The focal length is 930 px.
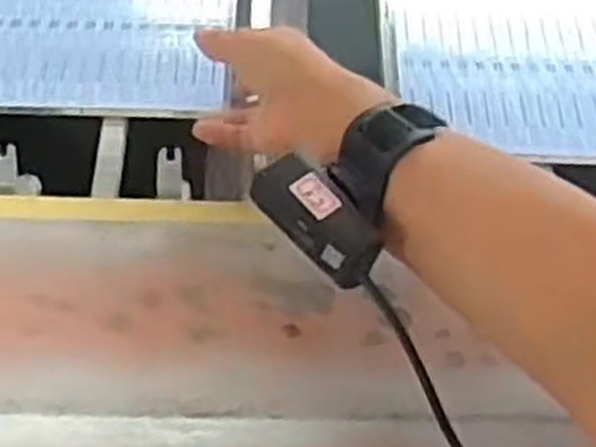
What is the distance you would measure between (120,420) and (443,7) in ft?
1.326

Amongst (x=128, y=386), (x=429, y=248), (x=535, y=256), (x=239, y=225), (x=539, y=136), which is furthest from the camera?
(x=539, y=136)

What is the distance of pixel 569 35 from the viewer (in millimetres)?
701

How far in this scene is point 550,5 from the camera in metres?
0.720

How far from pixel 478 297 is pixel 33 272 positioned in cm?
24.7

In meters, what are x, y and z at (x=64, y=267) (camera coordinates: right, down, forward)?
(-0.130, 0.024, 0.521)

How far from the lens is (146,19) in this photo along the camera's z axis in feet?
2.270

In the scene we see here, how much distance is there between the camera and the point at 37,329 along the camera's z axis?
50.6 cm

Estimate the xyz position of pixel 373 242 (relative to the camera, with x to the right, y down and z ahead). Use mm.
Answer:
(36, 9, 447)

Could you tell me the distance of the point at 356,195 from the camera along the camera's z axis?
46.0 centimetres

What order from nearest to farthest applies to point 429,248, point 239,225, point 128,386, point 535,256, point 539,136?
point 535,256 → point 429,248 → point 128,386 → point 239,225 → point 539,136

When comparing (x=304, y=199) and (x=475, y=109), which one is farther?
(x=475, y=109)

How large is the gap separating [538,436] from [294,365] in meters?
0.129

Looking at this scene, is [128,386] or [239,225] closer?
[128,386]

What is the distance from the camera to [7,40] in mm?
678

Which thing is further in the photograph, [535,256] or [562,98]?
[562,98]

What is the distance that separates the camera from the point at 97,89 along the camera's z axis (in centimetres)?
65.9

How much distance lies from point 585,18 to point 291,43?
1.020ft

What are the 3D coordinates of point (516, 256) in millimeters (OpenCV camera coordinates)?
(93, 14, 397)

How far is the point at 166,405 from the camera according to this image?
48.9 centimetres

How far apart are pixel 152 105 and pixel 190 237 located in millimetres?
154

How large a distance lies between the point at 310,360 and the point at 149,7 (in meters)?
0.332

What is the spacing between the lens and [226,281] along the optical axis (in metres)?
0.522
